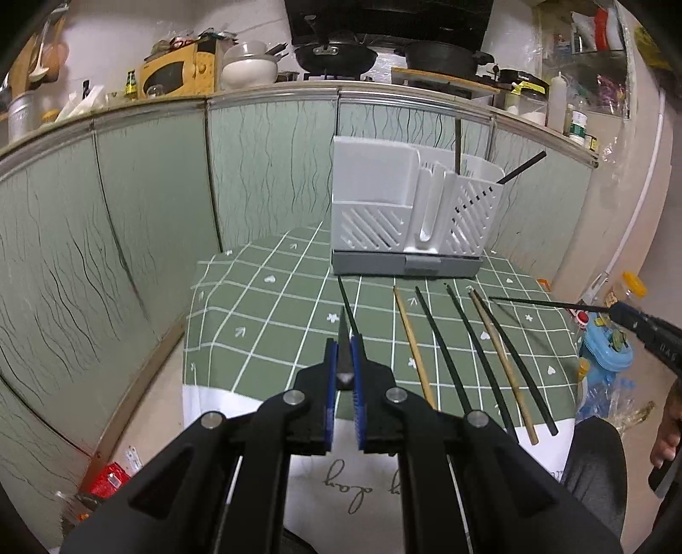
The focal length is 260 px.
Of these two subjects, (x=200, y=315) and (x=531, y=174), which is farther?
(x=531, y=174)

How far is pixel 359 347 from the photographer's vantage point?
11.2 centimetres

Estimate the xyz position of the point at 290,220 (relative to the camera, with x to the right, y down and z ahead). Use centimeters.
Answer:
(-17.3, -21.4, 86.1)

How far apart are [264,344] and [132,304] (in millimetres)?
551

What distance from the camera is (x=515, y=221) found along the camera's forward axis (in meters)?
0.70

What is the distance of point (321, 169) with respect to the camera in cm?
74.0

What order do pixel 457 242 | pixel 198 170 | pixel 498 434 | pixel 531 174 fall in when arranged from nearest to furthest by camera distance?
pixel 498 434 → pixel 457 242 → pixel 531 174 → pixel 198 170

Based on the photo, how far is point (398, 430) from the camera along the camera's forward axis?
0.216ft

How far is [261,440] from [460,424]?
0.06 metres

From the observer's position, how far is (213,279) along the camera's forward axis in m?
0.35

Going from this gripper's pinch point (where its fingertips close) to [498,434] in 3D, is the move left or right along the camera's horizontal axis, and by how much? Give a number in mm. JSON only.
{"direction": "right", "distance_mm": 44}

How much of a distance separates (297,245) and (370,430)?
39.8 centimetres

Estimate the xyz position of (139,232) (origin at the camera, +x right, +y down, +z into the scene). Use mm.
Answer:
(-536, -137, 533)

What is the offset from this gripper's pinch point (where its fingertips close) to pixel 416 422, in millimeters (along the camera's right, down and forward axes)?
(22, 5, -65)

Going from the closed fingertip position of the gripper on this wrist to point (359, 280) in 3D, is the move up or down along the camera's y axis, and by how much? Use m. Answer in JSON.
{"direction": "up", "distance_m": 0.040}

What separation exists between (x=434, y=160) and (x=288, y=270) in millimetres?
280

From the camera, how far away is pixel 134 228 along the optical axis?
0.51m

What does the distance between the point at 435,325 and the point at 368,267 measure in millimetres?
125

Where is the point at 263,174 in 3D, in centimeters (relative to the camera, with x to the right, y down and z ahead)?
(-25.5, -35.5, 77.6)

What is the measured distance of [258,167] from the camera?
0.76m

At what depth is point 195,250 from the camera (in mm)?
818

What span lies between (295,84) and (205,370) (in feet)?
2.48

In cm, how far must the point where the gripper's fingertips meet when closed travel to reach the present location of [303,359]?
14.1

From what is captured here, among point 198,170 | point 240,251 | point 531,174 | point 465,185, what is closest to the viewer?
point 465,185

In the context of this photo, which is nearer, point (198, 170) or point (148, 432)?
point (148, 432)

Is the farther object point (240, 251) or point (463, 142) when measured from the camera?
point (463, 142)

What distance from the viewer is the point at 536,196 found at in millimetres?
635
